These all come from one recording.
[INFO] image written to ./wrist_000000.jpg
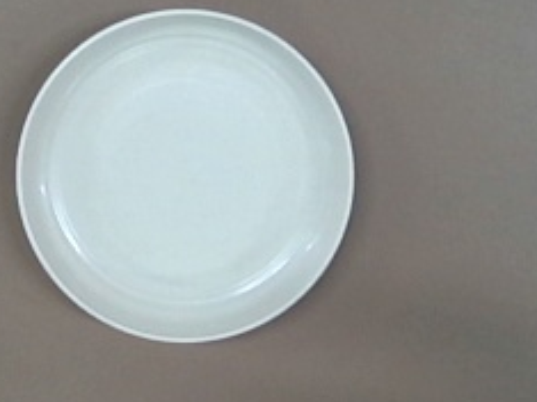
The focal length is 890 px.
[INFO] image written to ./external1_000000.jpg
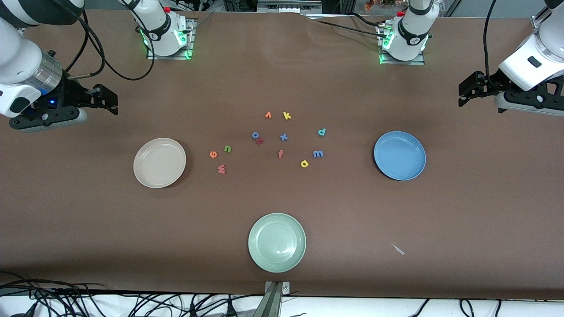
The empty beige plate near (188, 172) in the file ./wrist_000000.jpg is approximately one hundred ninety-nine millimetres in width.
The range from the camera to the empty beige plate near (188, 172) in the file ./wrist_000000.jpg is five hundred forty millimetres.
